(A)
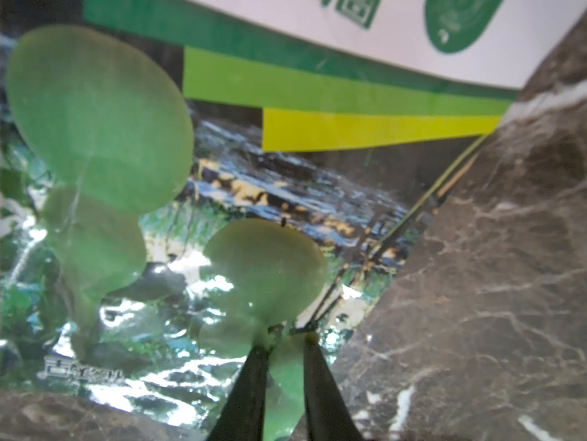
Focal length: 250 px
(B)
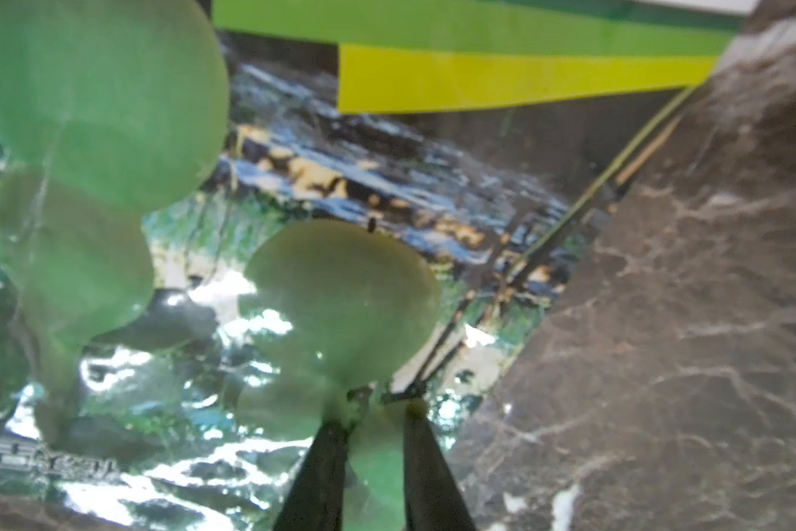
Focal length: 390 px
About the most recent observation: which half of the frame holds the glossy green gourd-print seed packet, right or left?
left
